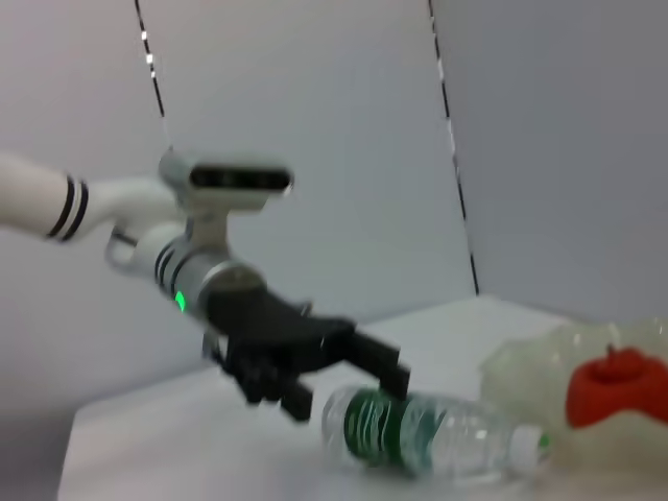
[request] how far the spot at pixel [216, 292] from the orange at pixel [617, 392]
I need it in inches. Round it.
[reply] The spot at pixel [216, 292] and the orange at pixel [617, 392] are 12 in apart.
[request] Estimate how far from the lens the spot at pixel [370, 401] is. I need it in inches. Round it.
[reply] From the viewpoint of this photo, the spot at pixel [370, 401] is 20 in away.
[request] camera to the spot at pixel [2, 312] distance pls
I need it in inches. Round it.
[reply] The camera is separated from the spot at pixel [2, 312] by 33 in.
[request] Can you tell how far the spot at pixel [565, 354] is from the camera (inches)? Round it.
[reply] The camera depth at the spot at pixel [565, 354] is 23 in.
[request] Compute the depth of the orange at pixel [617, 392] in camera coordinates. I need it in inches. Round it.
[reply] The distance from the camera to the orange at pixel [617, 392] is 18 in.
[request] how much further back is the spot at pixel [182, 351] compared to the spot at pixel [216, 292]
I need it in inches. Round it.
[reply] The depth gap between the spot at pixel [216, 292] and the farther spot at pixel [182, 351] is 17 in.
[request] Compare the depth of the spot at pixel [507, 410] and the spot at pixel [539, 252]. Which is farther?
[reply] Of the pair the spot at pixel [507, 410] and the spot at pixel [539, 252], the one farther out is the spot at pixel [539, 252].
